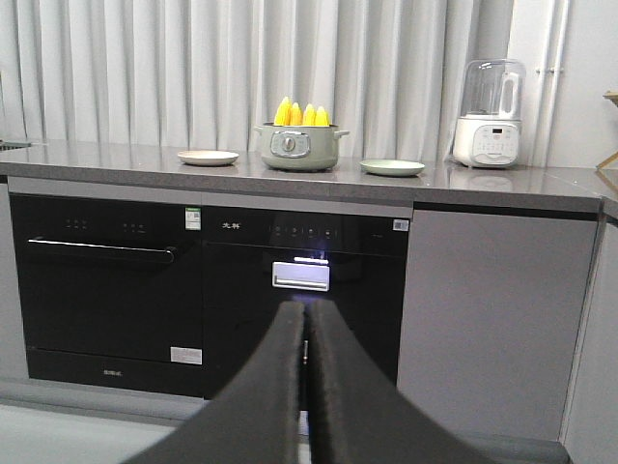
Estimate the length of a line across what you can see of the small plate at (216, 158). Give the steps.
Actual span ≈ 17.2 cm
Endpoints: (180, 158), (237, 158)
Apparent span = 237 - 180 = 57 px
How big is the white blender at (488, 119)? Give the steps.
Actual span ≈ 35.8 cm
Endpoints: (484, 166), (495, 60)
Apparent span = sqrt((495 - 484)^2 + (166 - 60)^2) = 107 px
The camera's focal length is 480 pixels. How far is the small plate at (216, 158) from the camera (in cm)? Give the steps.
Distance = focal length * actual span / apparent span = 480 * 17.2 / 57 = 144.8 cm
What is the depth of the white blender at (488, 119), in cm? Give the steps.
Distance = focal length * actual span / apparent span = 480 * 35.8 / 107 = 160.6 cm
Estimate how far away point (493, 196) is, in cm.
123.6
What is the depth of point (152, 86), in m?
1.951
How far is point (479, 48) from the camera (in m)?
1.775
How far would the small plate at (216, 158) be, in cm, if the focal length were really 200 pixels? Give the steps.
Distance = focal length * actual span / apparent span = 200 * 17.2 / 57 = 60.4 cm
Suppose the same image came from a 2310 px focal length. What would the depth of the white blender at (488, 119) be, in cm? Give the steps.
Distance = focal length * actual span / apparent span = 2310 * 35.8 / 107 = 772.9 cm
